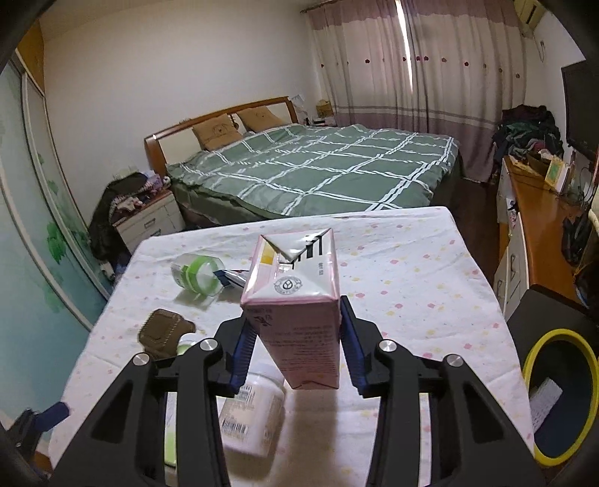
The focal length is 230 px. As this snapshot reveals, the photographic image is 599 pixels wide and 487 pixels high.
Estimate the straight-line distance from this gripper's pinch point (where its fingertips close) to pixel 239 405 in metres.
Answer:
0.10

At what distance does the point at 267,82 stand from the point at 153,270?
9.583ft

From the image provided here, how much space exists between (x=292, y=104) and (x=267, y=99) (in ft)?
1.42

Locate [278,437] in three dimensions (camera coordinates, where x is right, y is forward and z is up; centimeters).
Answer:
(-1.6, 14.8, -16.8)

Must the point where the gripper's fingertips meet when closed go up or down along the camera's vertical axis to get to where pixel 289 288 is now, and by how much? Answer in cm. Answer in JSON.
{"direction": "up", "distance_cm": 1.9}

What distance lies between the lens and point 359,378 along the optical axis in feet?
0.22

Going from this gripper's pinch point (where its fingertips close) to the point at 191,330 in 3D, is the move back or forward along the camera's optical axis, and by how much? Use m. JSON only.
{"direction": "forward", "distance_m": 0.124}

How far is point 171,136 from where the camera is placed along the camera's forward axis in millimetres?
1794

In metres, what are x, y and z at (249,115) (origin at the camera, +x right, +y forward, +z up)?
(-0.538, 2.252, 1.446)

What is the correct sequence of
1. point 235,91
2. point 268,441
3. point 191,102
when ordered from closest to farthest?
1. point 268,441
2. point 191,102
3. point 235,91

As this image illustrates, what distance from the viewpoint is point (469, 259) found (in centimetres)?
25.9

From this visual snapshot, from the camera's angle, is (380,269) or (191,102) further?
(191,102)

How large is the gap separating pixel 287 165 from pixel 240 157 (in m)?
0.63

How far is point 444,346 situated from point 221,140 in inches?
91.98

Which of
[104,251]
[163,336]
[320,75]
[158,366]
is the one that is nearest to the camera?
[158,366]

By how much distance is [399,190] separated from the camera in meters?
0.81

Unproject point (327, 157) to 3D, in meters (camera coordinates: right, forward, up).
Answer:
(0.194, 1.378, 0.552)

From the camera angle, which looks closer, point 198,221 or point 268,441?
point 268,441

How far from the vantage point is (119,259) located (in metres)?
1.53

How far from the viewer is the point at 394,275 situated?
0.28 metres

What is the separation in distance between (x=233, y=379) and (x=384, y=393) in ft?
0.17

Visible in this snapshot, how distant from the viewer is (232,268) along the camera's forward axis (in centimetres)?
35.1

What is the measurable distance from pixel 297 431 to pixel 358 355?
0.15m

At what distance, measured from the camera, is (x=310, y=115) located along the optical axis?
305.4cm

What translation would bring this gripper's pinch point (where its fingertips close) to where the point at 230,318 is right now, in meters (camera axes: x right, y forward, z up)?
(-0.086, 0.142, -0.056)

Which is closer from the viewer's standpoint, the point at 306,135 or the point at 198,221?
the point at 198,221

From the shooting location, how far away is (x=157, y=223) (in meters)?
1.68
